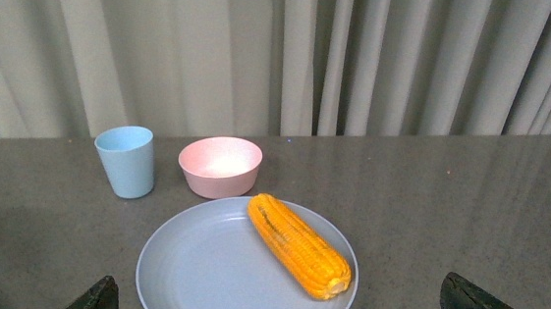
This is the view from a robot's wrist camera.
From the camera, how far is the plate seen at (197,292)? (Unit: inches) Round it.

16

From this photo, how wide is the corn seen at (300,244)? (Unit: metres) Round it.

0.05

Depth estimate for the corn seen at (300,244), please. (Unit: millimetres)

399

